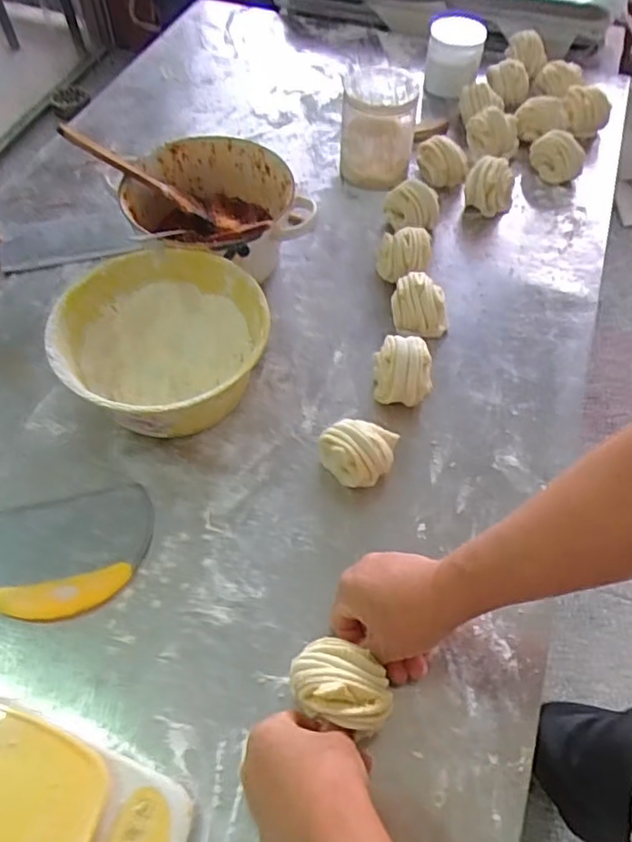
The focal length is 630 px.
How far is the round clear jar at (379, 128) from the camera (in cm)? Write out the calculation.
Edge pixels: (382, 65), (377, 190)
Physical size ≈ 16.9 cm
Size in the image = √((382 - 377)² + (190 - 65)²) = 125 px
Depth = focal length · physical size / size in the image = 630 · 16.9 / 125 = 85.2 cm
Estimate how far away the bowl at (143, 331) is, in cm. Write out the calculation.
Edge pixels: (43, 342), (267, 342)
Physical size ≈ 22.8 cm
Size in the image = 267 - 43 = 224 px
Depth = focal length · physical size / size in the image = 630 · 22.8 / 224 = 64.1 cm
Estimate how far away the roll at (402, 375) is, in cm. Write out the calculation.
Edge pixels: (408, 335), (408, 408)
Physical size ≈ 7.5 cm
Size in the image = 408 - 335 = 73 px
Depth = focal length · physical size / size in the image = 630 · 7.5 / 73 = 64.7 cm
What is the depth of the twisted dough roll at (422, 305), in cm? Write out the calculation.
Edge pixels: (422, 272), (422, 338)
Physical size ≈ 7.3 cm
Size in the image = 338 - 272 = 66 px
Depth = focal length · physical size / size in the image = 630 · 7.3 / 66 = 69.7 cm
